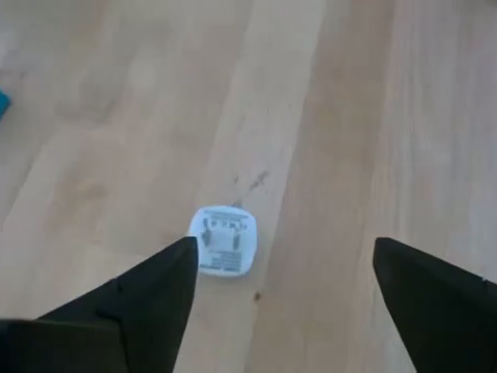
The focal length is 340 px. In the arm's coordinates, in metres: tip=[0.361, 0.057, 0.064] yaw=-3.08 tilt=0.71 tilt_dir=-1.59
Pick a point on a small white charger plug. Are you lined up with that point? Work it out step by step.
Small white charger plug: pixel (223, 240)
Going straight down, the gripper lands at: (267, 271)
Offset right in the picture ≈ -0.021 m
Offset up in the picture ≈ 0.009 m
Picture right, in the arm's axes = (cos(yaw), sin(yaw)) = (cos(-3.08), sin(-3.08)) = (-0.998, -0.062)
Picture up, in the arm's axes = (-sin(yaw), cos(yaw)) = (0.062, -0.998)
Move = offset right × picture right + offset up × picture up = -0.021 × (-0.998, -0.062) + 0.009 × (0.062, -0.998) = (0.022, -0.008) m
New position = tip + move = (0.361, 0.057) + (0.022, -0.008) = (0.383, 0.049) m
Length of the move = √(0.022² + (-0.008)²) = 0.023 m
Lined up (within 0.02 m)? 0.023 ≥ 0.02, so no
